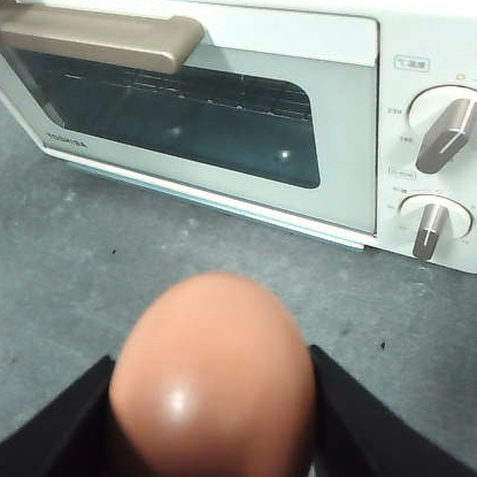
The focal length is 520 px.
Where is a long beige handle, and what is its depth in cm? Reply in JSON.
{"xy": [138, 43], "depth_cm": 23.5}
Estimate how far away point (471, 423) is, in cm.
29.5
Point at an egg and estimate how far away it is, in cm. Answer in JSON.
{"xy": [213, 382], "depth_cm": 8.8}
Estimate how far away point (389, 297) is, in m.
0.345
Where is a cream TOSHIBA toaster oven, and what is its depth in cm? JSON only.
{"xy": [361, 107], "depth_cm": 23.9}
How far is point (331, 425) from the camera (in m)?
0.092
